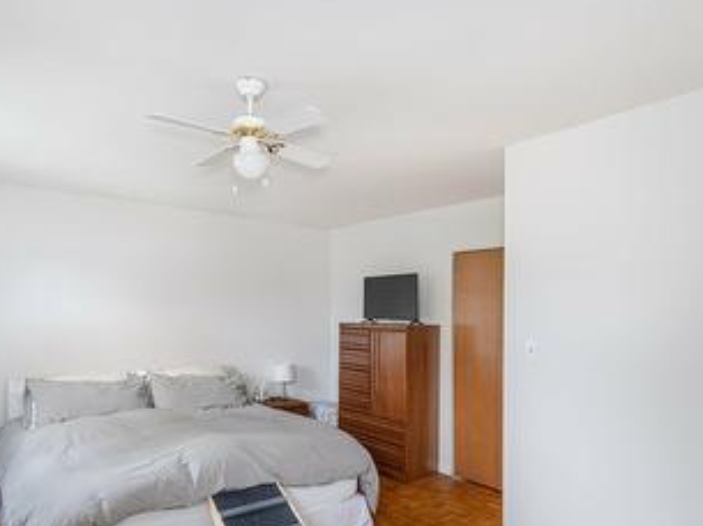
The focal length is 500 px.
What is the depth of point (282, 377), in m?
5.273
